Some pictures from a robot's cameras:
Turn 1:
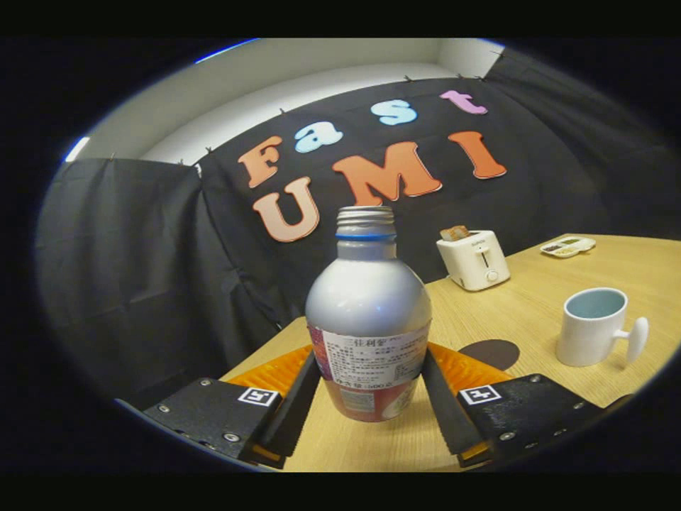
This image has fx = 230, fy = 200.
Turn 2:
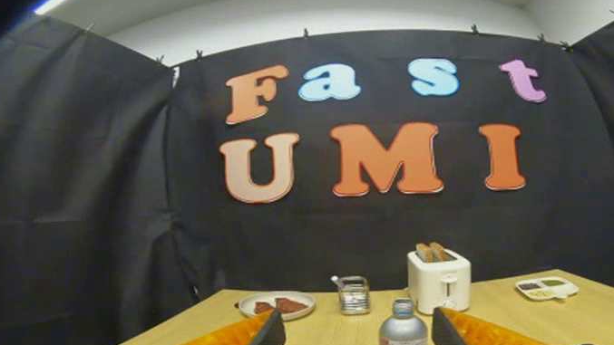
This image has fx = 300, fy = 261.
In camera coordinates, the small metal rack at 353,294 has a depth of 62.4 cm.
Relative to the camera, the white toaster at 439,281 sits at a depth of 51.9 cm.
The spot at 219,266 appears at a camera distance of 98.4 cm.
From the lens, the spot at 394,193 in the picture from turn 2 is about 85.2 cm away.
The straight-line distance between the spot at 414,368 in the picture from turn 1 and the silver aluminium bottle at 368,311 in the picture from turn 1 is 5.2 cm.
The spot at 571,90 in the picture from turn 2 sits 73.1 cm from the camera.
